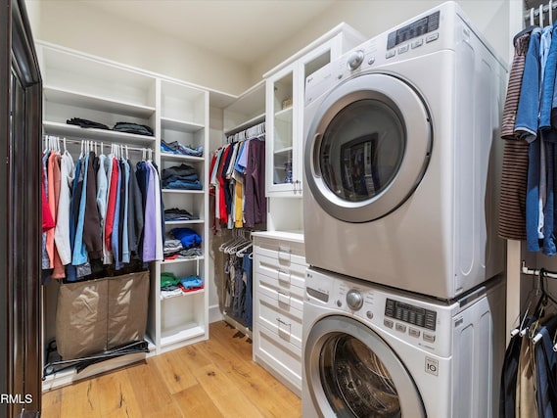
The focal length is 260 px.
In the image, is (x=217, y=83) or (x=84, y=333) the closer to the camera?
(x=84, y=333)

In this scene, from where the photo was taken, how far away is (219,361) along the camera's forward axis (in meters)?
2.03

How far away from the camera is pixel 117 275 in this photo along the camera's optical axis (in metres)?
2.00

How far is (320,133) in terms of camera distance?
1.08 meters

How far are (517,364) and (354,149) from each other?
2.92 ft

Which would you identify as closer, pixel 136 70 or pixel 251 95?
pixel 136 70

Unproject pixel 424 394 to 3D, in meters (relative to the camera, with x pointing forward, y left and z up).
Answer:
(0.77, -0.42, -0.54)

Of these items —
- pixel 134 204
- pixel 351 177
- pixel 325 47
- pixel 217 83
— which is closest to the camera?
pixel 351 177

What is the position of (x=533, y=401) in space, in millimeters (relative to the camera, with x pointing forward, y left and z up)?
(827, -785, -596)

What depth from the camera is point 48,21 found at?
6.30 ft

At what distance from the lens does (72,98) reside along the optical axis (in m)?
1.87

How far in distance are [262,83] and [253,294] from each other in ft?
5.59

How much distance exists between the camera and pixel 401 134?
0.86 meters

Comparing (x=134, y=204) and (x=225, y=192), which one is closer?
(x=134, y=204)

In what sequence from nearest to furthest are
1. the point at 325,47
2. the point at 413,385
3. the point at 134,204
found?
the point at 413,385 < the point at 325,47 < the point at 134,204

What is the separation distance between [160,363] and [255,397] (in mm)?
830

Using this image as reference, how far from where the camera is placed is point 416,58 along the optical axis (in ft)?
2.63

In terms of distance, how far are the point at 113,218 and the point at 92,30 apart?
1564 mm

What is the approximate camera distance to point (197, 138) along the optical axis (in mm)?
2488

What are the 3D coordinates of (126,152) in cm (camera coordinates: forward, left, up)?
(208, 120, 45)

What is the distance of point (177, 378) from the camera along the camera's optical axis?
1.82 metres

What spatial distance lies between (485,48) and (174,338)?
2.63 meters

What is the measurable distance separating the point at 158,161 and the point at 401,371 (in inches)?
80.0
